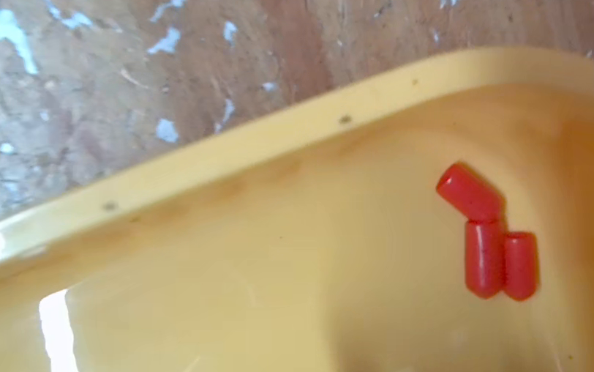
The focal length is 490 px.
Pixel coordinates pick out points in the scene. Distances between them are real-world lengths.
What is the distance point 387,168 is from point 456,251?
0.101 ft

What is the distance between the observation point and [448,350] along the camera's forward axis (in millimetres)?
143

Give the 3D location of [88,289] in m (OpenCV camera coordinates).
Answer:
(-0.056, 0.027, 0.142)

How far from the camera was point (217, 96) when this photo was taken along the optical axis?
0.454 feet

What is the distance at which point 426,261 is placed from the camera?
14.1 centimetres

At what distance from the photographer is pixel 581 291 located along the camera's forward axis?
0.14 metres

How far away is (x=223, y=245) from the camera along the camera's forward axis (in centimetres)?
14.1

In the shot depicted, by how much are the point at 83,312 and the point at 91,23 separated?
0.237ft

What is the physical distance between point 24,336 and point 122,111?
64 mm

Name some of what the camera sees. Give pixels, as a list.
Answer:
- storage box [193, 179]

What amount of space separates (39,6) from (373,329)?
0.12 metres

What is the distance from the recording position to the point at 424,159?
5.46 inches

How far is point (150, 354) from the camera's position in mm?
143

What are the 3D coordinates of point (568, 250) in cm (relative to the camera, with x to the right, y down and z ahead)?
(8.2, 1.8, 13.9)

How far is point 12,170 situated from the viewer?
5.52 inches
